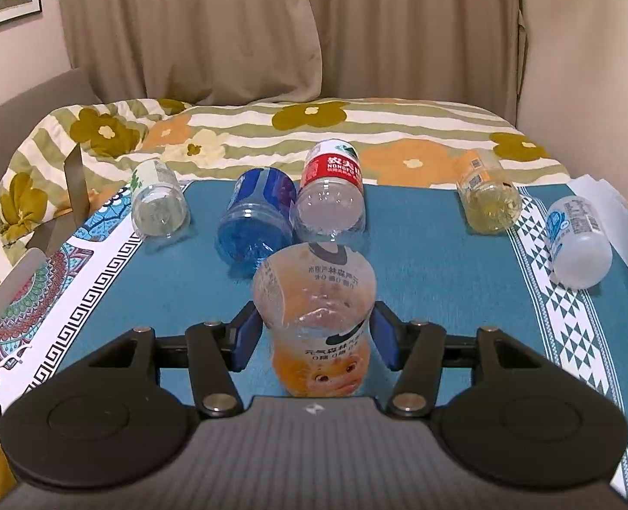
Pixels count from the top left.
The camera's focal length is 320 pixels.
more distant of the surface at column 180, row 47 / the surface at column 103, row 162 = the surface at column 180, row 47
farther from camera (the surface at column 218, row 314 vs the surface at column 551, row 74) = the surface at column 551, row 74
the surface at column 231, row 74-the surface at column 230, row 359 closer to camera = the surface at column 230, row 359
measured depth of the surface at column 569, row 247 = 205 millimeters
